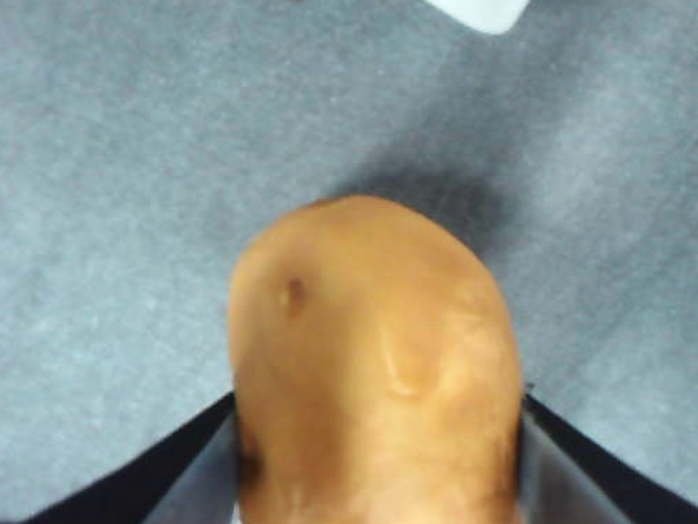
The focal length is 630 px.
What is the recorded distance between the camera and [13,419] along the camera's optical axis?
0.566 feet

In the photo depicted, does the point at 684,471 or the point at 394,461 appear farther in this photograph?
the point at 684,471

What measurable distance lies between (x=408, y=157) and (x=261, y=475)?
85 mm

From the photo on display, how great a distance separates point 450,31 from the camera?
152mm

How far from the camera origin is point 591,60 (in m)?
0.150

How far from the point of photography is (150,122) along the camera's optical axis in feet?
0.528

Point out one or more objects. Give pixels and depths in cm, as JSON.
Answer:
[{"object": "potato", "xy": [374, 384], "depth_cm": 9.6}]

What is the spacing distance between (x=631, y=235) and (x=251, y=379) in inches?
3.96

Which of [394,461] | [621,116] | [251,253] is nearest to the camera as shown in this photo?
[394,461]

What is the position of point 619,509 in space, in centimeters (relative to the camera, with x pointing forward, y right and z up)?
(8.3, 3.7, -3.4)

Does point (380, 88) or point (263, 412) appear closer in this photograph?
point (263, 412)

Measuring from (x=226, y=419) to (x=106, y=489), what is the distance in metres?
0.027

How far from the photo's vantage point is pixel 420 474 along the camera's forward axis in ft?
0.319

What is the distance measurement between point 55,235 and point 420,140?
0.315 feet

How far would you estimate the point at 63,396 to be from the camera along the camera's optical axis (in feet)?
0.560

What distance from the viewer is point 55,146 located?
6.45 inches

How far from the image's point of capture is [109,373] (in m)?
0.169

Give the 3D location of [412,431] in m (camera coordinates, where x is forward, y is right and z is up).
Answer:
(0.097, 0.010, -0.026)
